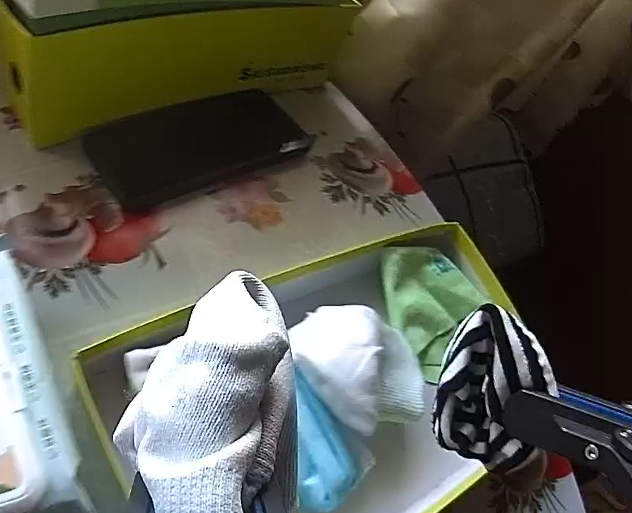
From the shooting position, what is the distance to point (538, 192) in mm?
924

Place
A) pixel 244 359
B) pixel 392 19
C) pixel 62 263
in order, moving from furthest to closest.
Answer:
pixel 392 19 > pixel 62 263 > pixel 244 359

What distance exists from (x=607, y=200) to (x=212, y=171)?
81.6 cm

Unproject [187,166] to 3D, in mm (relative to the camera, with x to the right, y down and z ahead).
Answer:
(-85, -64, 331)

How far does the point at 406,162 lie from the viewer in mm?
546

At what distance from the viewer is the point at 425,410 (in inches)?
11.81

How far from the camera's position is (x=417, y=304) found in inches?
12.75

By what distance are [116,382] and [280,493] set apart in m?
0.157

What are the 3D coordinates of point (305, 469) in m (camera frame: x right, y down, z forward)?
(-0.002, 0.099, 0.218)

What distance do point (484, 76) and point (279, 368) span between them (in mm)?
463

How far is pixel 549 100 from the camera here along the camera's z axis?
30.56 inches

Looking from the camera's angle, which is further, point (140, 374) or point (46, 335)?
point (46, 335)

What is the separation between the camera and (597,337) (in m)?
0.913

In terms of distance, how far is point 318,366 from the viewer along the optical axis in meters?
0.235

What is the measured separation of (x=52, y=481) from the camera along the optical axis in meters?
0.149

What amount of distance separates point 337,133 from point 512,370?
0.993ft

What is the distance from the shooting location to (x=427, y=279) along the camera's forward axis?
13.42 inches

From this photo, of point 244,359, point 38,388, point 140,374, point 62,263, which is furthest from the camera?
point 62,263

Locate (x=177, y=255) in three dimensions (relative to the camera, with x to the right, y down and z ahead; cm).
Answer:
(-8.4, -0.1, 29.8)

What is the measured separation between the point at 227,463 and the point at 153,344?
0.511 ft

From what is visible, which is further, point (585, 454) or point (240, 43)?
point (240, 43)

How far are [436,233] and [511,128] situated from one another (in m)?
0.538

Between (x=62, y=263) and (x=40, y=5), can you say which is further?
(x=62, y=263)
